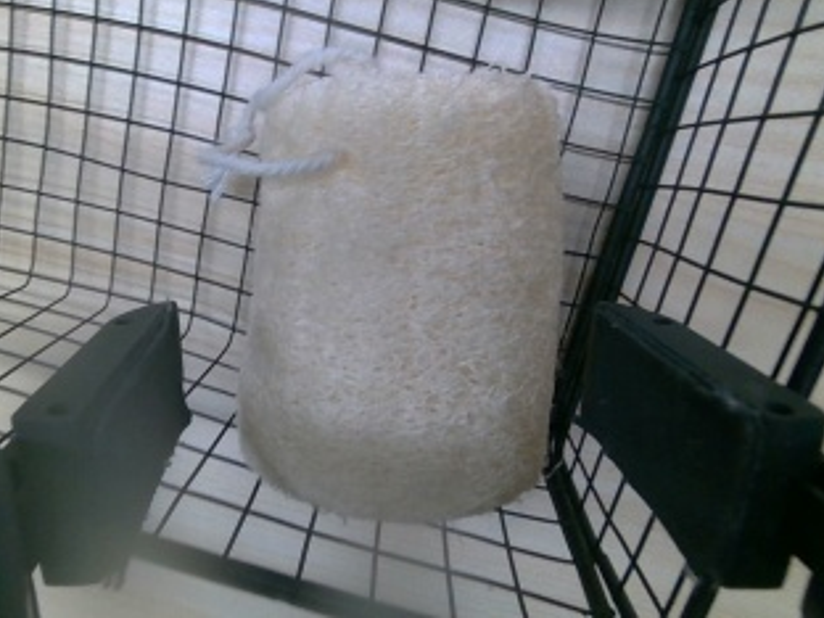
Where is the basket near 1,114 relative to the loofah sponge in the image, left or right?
left
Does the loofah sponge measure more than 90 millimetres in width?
no
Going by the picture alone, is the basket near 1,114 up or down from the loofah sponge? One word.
up
